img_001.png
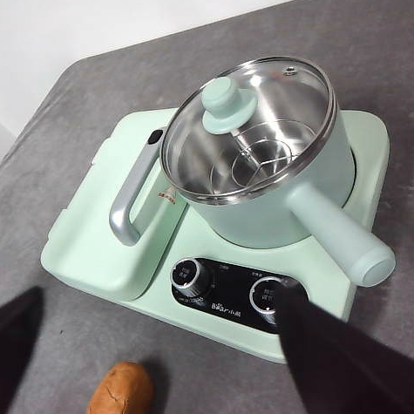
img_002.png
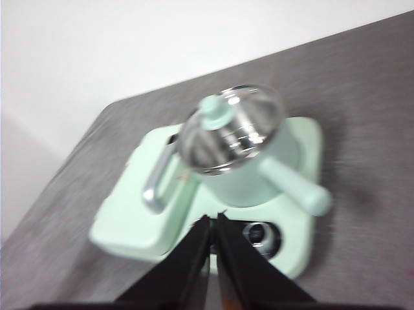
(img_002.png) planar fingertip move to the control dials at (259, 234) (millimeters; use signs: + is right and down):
(54, 139)
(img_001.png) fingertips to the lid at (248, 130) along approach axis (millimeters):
235
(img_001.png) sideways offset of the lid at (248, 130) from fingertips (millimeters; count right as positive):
79
